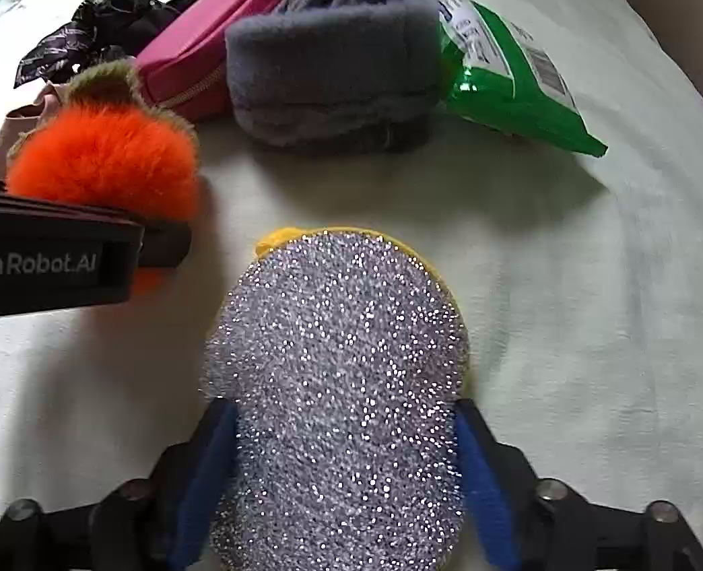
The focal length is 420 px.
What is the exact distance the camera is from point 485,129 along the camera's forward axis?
16.0 centimetres

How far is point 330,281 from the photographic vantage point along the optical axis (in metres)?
0.117

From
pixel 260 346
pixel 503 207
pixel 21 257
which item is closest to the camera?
pixel 21 257

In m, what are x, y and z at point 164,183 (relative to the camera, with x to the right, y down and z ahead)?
(-0.054, -0.030, 0.109)

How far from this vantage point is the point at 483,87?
12.3 centimetres

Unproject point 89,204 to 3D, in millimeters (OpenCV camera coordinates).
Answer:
(-72, -23, 96)

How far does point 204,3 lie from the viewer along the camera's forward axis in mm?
168

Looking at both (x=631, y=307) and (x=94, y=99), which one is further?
(x=631, y=307)

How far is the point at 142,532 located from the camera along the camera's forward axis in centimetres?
6.1

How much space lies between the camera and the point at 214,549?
0.300ft

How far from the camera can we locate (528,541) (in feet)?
0.200

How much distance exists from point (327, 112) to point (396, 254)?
0.057 metres

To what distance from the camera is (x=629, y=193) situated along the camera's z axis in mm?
142

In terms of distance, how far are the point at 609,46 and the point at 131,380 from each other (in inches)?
12.27

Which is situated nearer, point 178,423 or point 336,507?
point 336,507

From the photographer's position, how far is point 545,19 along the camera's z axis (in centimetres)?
20.7

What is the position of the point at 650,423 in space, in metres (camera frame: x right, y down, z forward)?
(0.098, 0.044, 0.103)

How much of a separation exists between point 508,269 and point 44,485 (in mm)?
185

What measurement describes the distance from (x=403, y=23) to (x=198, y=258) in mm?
108

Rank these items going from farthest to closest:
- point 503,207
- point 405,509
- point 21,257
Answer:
point 503,207, point 405,509, point 21,257

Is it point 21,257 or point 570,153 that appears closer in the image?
point 21,257

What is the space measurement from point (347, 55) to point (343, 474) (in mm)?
123
